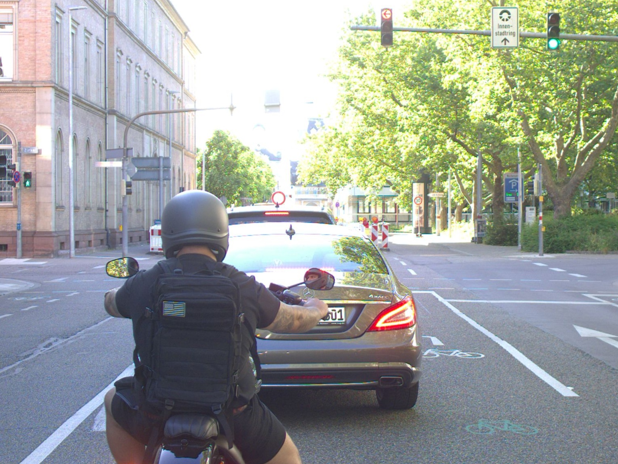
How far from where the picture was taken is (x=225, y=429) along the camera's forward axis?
4.89 metres

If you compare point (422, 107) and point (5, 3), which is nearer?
point (5, 3)

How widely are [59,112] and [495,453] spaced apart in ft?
134

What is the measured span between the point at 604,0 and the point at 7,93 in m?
21.2

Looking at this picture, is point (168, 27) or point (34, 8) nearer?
point (34, 8)

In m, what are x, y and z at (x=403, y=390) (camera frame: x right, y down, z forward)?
(0.69, 1.16, 10.31)

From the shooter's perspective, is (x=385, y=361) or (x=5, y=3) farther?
(x=5, y=3)

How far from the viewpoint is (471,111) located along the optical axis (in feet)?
229

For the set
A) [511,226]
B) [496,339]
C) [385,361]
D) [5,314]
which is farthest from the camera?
[511,226]

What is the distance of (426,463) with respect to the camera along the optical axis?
28.2ft

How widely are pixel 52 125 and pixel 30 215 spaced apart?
3.17m

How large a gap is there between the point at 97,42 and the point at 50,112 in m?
7.71

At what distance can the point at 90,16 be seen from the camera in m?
53.7

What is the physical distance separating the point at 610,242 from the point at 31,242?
21.6 meters

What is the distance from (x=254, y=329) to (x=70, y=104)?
45565 mm

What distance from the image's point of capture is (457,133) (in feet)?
248

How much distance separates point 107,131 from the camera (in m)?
57.5

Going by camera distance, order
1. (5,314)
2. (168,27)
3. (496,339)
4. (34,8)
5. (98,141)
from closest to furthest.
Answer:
(496,339), (5,314), (34,8), (98,141), (168,27)

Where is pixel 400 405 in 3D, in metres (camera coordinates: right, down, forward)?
(0.68, 1.28, 10.41)

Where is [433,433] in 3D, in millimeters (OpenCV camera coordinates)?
(868, 1394, 9733)

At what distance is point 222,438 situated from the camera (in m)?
4.92

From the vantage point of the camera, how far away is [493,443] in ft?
30.6

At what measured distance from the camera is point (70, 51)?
50.8 metres
